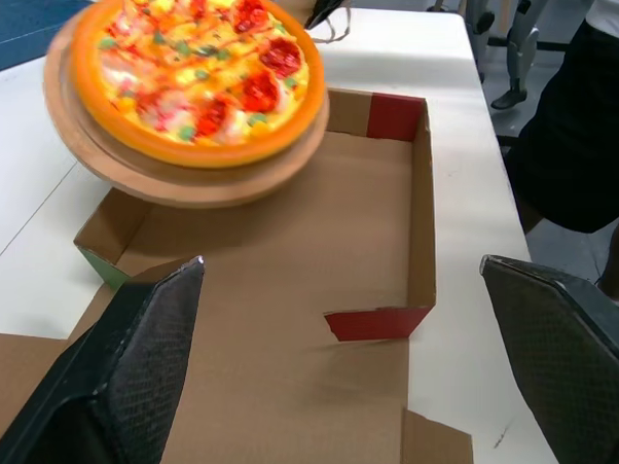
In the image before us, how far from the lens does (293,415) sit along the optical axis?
0.23 m

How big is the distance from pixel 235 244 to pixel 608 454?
0.26m

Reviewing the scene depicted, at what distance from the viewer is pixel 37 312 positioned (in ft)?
0.88

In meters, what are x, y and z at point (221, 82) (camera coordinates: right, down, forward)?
(-0.058, -0.098, 0.266)

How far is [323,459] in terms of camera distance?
0.21 m

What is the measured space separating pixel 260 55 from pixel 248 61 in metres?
0.01

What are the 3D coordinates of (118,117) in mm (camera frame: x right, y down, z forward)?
(-110, -66, 231)

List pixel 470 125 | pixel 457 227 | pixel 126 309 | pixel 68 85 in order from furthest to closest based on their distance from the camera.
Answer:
pixel 470 125, pixel 457 227, pixel 68 85, pixel 126 309

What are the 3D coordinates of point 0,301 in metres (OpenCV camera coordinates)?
(-0.210, 0.048, 0.272)

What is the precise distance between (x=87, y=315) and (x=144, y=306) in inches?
9.29

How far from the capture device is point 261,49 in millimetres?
285

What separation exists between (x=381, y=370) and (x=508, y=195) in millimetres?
203

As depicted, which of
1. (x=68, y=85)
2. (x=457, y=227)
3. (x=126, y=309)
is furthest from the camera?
(x=457, y=227)

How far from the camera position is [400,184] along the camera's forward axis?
349 mm

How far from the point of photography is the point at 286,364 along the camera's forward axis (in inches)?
9.64

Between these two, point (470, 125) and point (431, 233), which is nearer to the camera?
point (431, 233)

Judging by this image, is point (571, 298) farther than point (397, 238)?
No

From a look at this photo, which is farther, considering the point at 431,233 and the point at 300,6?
the point at 300,6

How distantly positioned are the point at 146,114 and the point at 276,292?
0.455ft

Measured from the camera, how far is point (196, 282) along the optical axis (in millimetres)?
94

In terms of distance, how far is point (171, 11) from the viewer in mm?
278

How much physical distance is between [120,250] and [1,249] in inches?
3.75

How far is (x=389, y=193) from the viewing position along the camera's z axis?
0.34 metres
